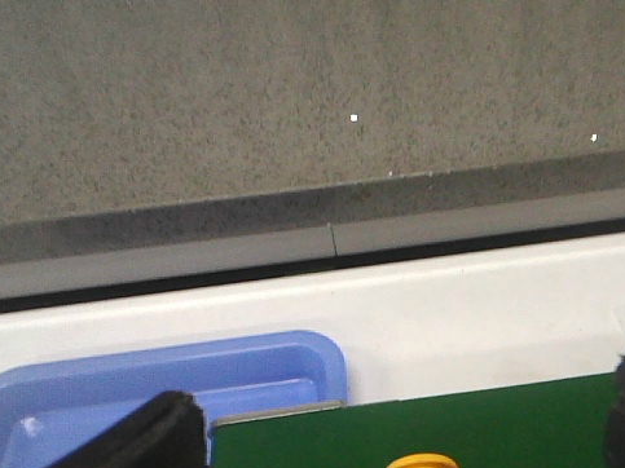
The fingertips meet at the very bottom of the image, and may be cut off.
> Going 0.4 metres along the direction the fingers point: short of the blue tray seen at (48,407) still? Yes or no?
No.
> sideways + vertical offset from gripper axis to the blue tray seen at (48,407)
Left 0.243 metres, down 0.165 metres.
